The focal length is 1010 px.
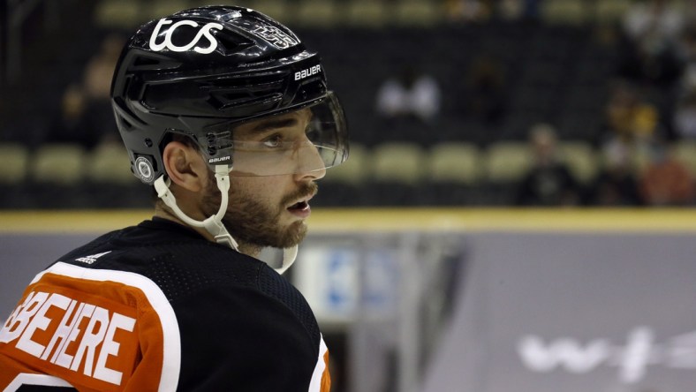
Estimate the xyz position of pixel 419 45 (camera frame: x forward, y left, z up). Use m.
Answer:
(11.87, -0.83, 1.76)

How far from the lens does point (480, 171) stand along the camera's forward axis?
9922mm

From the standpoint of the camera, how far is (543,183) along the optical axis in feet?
29.2

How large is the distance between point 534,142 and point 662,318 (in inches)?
126

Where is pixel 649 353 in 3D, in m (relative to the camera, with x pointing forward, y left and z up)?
(6.22, -1.85, -0.97)

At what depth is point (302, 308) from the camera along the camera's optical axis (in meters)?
1.65

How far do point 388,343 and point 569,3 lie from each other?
681 centimetres

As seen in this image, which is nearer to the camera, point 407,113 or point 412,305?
point 412,305

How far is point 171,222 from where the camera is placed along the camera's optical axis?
1.78m

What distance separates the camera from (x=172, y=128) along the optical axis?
69.9 inches

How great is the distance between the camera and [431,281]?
6512 mm

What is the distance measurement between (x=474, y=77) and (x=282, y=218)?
30.1ft

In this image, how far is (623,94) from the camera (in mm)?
10047

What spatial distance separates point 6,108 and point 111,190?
3.11 meters

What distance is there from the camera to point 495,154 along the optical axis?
9.92 m

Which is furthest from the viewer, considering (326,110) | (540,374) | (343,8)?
(343,8)

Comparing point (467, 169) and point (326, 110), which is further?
point (467, 169)

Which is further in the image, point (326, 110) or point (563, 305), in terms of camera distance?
point (563, 305)

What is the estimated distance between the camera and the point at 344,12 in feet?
41.7

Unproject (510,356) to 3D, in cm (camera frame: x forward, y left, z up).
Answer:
(636, -102, -101)

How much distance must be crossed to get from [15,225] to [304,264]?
6.51 ft

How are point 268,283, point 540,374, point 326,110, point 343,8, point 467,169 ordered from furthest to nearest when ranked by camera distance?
point 343,8, point 467,169, point 540,374, point 326,110, point 268,283

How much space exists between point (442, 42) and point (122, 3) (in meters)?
4.16
